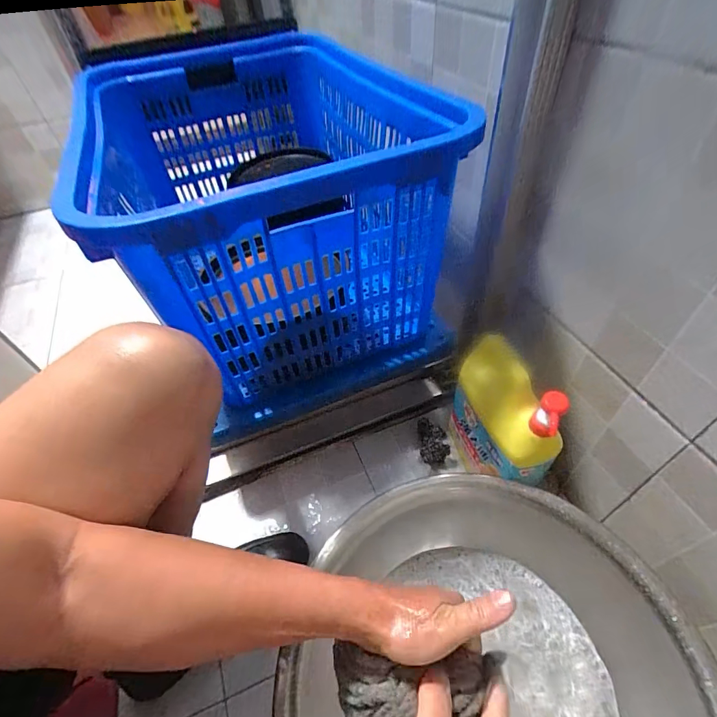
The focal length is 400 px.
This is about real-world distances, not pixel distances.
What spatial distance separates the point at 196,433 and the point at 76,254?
1.249 metres

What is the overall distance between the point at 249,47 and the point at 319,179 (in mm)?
595

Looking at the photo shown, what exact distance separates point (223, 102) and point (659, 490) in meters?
0.937

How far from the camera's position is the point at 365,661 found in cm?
35.0

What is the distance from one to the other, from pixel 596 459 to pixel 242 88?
884 millimetres

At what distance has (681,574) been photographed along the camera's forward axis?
19.45 inches

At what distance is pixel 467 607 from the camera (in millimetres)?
333

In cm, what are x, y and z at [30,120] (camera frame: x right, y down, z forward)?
(-93.6, -67.9, 113.5)

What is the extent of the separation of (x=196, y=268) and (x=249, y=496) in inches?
17.86

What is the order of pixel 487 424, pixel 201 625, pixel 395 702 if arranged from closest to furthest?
pixel 201 625
pixel 395 702
pixel 487 424

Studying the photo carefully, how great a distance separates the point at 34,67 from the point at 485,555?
61.62 inches

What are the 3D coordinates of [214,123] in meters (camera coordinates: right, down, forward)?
(-0.285, -0.464, 0.785)

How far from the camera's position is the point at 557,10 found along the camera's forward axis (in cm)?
36.5

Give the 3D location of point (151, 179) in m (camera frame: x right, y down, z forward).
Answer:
(-0.422, -0.365, 0.810)

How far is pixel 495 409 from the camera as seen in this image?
55.8 centimetres

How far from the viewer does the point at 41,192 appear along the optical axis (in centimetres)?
123.8

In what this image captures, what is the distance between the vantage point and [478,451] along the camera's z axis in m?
0.624

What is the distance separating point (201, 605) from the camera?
0.304 meters

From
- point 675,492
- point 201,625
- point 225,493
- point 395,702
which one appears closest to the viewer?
point 201,625

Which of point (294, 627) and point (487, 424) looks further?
point (487, 424)

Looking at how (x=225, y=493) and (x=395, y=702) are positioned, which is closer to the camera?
(x=395, y=702)

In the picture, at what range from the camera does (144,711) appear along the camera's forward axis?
0.528 m
